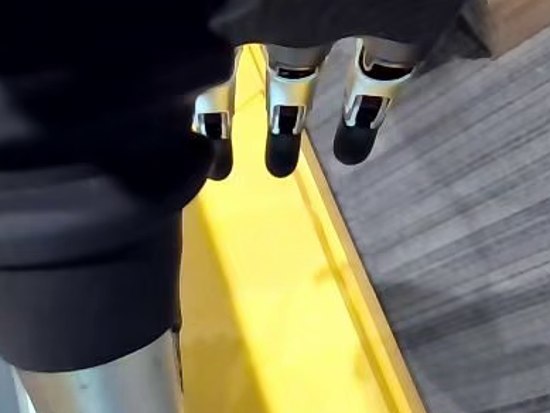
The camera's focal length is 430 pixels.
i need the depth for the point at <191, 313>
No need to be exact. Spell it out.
fifty-three centimetres

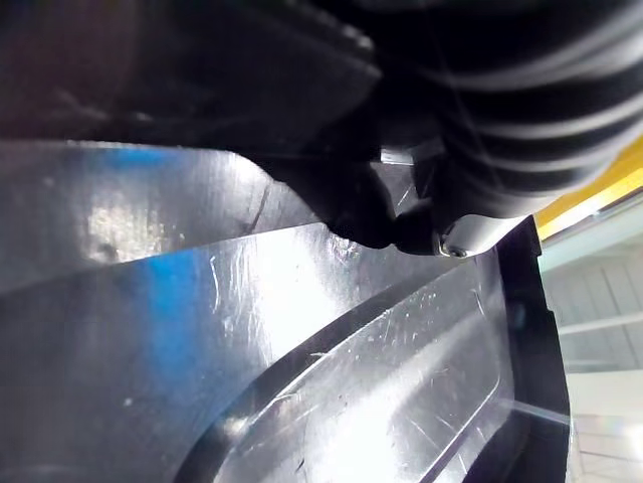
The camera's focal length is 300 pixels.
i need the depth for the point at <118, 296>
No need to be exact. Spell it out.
six centimetres

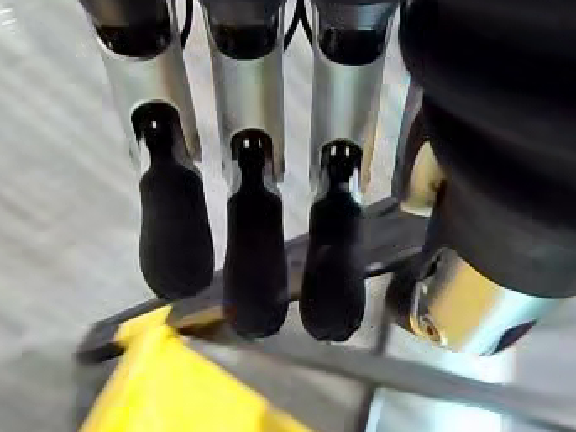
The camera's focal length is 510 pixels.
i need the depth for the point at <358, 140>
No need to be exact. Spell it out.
thirteen centimetres

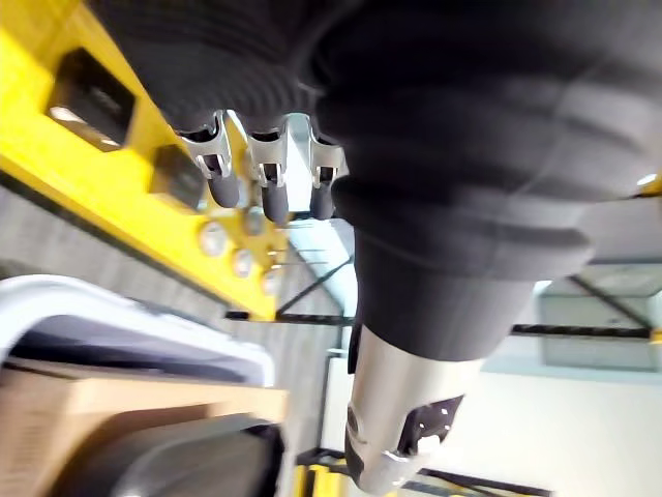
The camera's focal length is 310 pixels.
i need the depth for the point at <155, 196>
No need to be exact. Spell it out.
sixty-four centimetres

